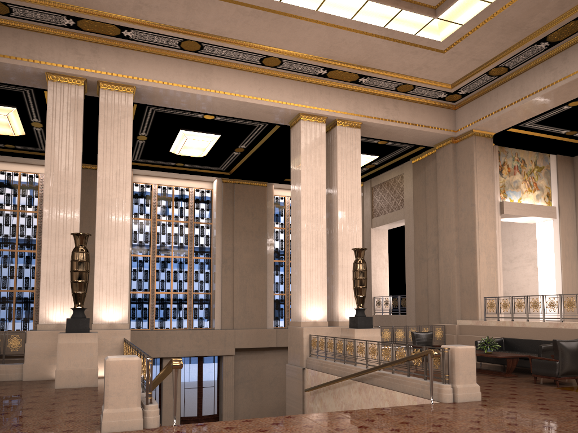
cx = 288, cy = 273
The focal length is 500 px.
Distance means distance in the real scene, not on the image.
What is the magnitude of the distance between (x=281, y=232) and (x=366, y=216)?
3466mm

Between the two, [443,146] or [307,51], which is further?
[443,146]

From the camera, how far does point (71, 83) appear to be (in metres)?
10.6

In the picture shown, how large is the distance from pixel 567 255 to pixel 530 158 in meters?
3.29

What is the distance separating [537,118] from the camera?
1336 centimetres

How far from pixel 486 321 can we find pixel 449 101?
6.22 meters

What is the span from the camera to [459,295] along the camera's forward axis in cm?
1405

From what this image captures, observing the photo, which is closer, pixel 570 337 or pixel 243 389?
pixel 570 337

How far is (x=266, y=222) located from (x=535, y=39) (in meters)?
10.9

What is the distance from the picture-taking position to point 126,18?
10101 mm

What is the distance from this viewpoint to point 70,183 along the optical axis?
10463 mm

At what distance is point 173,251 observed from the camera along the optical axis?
60.5 ft

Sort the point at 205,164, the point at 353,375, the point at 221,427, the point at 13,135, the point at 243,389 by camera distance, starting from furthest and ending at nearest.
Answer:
the point at 243,389
the point at 205,164
the point at 13,135
the point at 353,375
the point at 221,427

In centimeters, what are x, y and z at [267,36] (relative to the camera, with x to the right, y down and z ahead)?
(-47, -516, 1081)

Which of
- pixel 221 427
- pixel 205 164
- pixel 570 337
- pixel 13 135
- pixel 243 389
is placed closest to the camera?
pixel 221 427

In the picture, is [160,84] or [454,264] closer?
[160,84]

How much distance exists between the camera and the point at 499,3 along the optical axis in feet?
31.7

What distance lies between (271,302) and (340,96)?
343 inches

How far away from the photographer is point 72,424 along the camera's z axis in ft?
19.4

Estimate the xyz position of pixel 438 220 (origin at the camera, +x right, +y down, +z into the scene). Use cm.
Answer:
(446, -159, 1480)

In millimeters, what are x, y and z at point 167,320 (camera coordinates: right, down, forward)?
(-4451, 1722, 18197)

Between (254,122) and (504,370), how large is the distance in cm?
869

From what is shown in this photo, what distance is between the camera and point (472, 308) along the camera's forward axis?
13.6 m
